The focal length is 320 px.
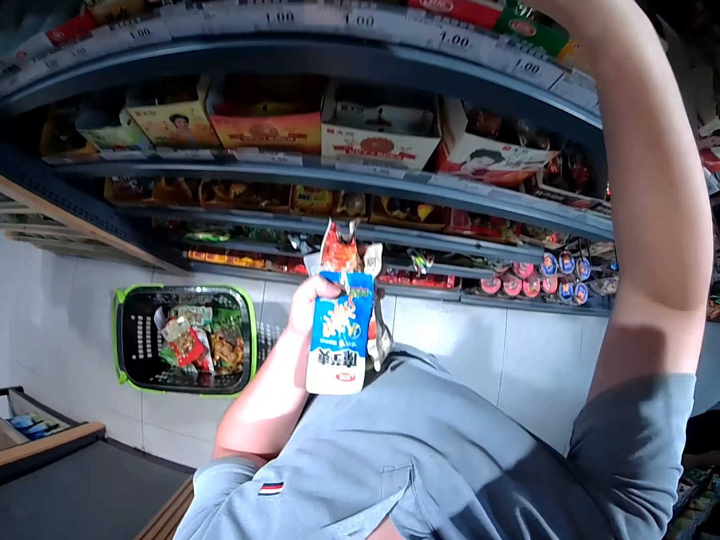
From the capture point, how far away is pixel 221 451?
35.0 cm

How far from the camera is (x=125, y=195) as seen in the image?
2.099 feet

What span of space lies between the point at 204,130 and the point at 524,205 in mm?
516

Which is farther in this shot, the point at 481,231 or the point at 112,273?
the point at 112,273

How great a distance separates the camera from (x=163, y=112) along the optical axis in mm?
328

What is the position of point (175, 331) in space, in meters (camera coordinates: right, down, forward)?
(-0.715, 0.238, 1.062)

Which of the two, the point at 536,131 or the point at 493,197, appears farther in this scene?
the point at 493,197

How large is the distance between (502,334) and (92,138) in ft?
5.393

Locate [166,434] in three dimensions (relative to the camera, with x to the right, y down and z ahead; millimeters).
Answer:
(-913, 783, 1138)

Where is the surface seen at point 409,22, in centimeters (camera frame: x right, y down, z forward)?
(4.0, -19.3, 18.9)

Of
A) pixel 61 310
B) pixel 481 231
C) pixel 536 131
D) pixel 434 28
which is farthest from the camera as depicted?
pixel 61 310

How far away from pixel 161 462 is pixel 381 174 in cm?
161.0

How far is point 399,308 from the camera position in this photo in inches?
54.31

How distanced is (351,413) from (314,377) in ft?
0.207

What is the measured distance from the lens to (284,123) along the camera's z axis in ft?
1.230

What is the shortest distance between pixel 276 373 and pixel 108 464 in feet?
4.798

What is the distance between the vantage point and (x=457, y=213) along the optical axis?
2.192 ft

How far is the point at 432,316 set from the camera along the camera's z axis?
55.87 inches

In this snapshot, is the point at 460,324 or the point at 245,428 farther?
the point at 460,324

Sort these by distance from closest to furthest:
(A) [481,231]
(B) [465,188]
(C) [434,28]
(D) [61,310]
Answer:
(C) [434,28], (B) [465,188], (A) [481,231], (D) [61,310]

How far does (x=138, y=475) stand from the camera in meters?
1.020

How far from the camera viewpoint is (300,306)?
371 millimetres

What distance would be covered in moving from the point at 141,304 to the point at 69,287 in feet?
2.176
